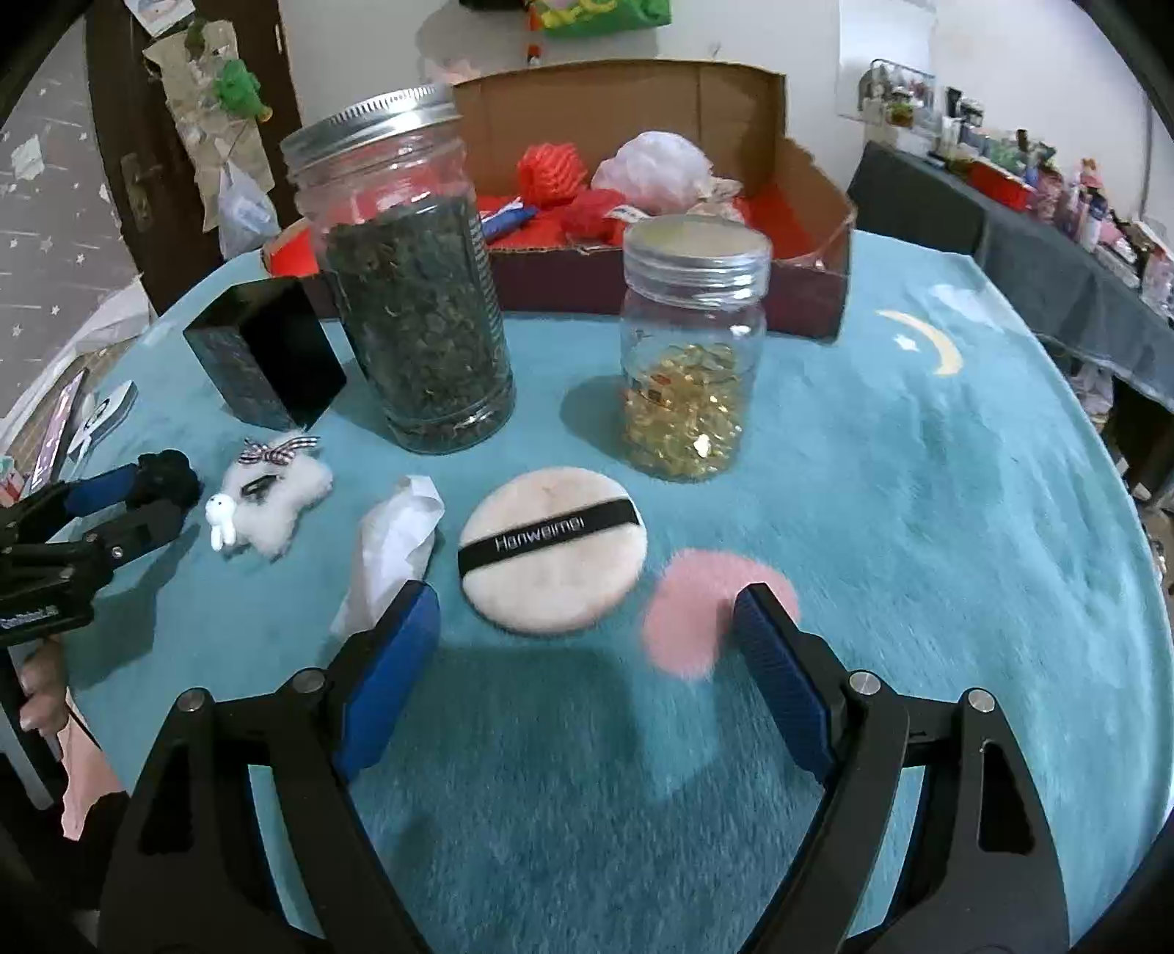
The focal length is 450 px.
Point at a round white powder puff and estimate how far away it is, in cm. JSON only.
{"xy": [552, 555], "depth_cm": 12.1}
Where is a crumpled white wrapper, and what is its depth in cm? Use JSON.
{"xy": [397, 544], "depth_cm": 11.1}
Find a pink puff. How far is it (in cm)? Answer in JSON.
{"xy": [698, 617], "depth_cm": 11.7}
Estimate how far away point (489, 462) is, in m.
0.163
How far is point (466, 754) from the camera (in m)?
0.096
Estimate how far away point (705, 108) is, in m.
0.300
